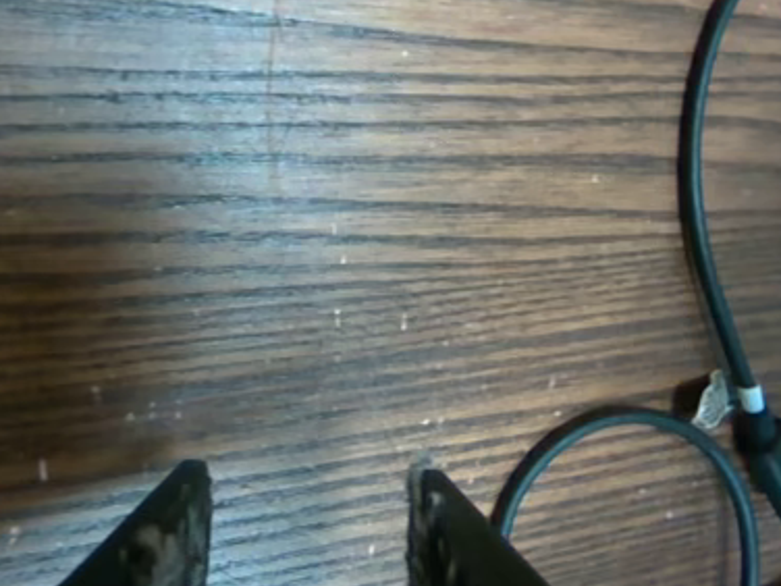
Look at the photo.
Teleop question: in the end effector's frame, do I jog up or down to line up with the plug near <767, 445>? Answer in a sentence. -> For pointing at the plug near <767, 445>, the required vertical shift in the gripper's frame is down.
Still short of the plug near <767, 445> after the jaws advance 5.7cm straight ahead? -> no
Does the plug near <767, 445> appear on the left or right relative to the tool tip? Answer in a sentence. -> To bring the tool in line with the plug near <767, 445>, nudge it right.
